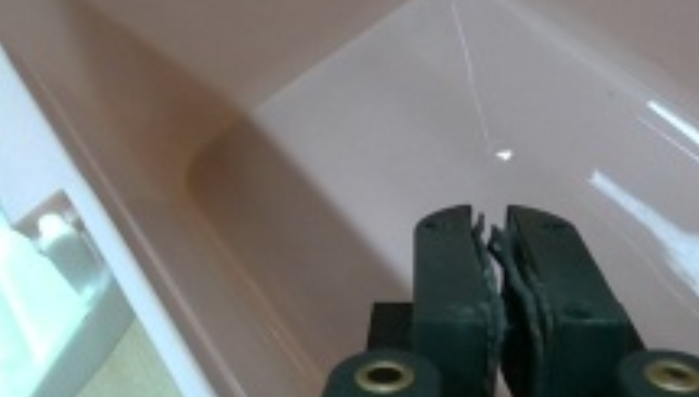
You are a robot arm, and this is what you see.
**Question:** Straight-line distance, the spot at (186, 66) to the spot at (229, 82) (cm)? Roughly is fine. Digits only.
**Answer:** 2

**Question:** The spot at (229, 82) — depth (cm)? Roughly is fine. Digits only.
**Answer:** 26

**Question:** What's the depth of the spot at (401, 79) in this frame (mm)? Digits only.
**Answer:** 262

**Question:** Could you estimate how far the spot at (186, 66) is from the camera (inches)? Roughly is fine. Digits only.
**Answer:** 10

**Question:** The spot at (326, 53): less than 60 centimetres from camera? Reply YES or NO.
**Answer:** YES.

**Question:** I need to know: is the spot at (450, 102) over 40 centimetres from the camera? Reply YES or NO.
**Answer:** NO.

